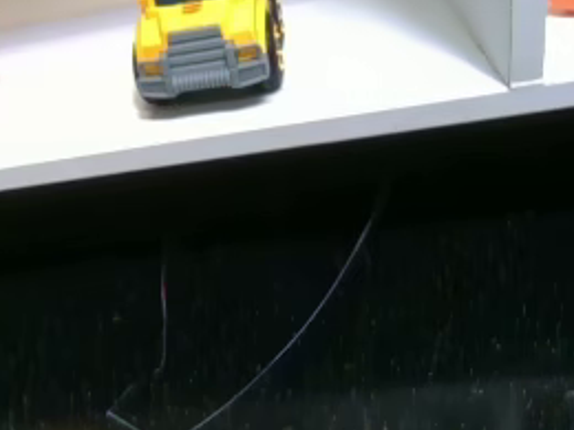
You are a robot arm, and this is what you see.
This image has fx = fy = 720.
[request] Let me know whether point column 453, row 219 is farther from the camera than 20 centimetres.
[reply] yes
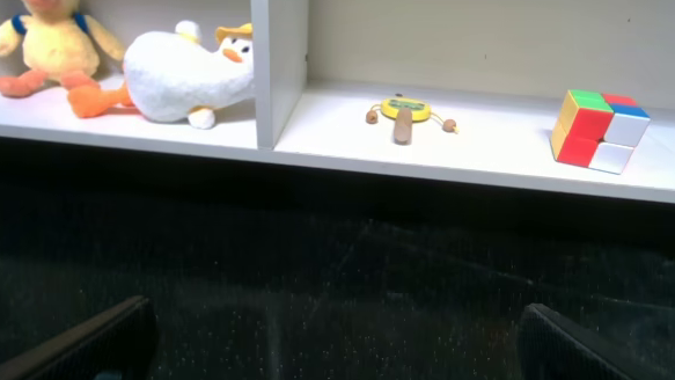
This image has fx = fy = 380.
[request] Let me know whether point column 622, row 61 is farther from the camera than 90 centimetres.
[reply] no
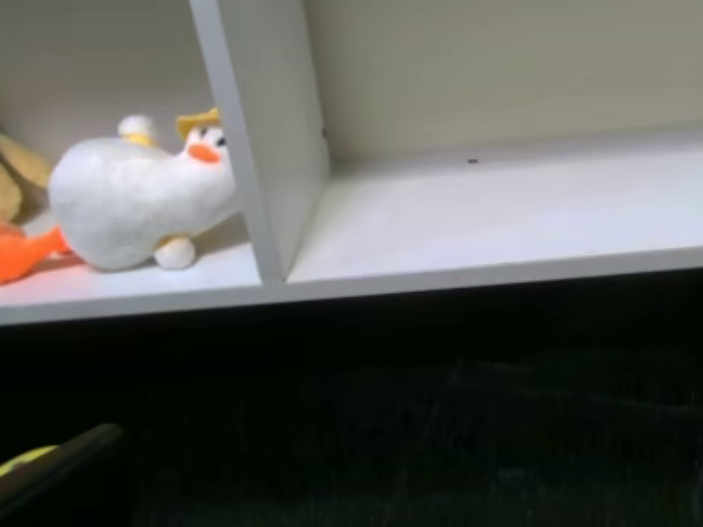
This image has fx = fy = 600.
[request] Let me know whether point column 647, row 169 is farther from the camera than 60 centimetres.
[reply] no
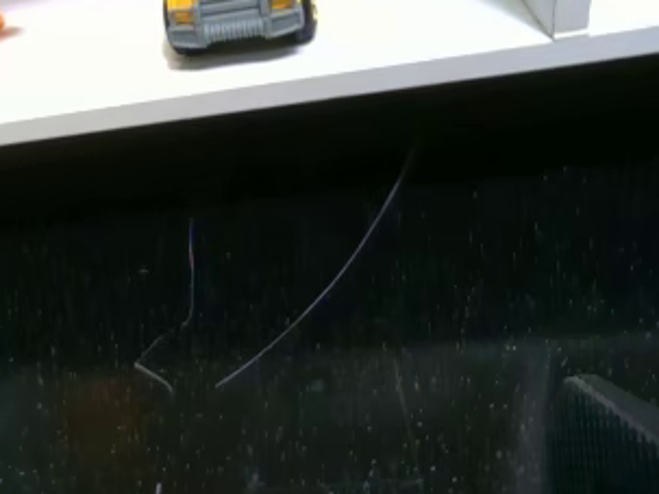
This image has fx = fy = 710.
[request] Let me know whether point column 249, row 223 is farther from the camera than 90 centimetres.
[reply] no
